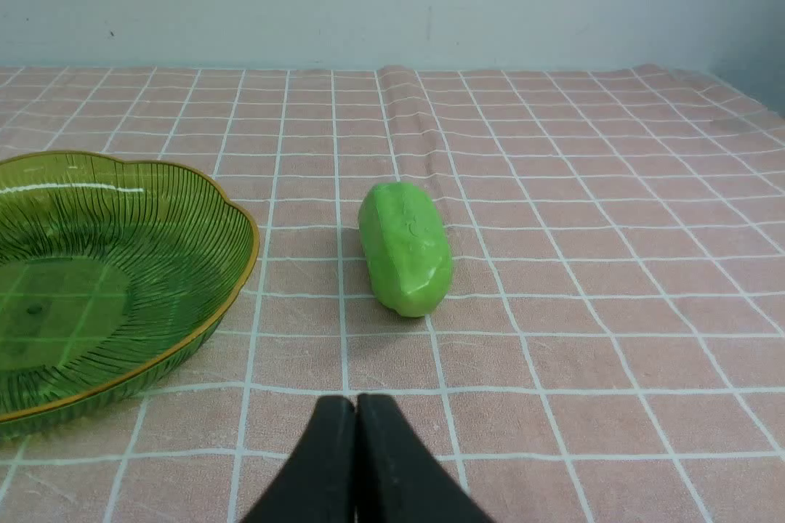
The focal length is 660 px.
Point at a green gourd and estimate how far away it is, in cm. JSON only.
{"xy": [405, 242], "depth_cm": 35.5}
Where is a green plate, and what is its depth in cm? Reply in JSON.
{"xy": [53, 267], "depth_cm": 40.4}
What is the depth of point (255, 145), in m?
0.56
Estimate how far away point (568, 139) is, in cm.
57.9
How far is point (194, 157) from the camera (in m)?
0.54
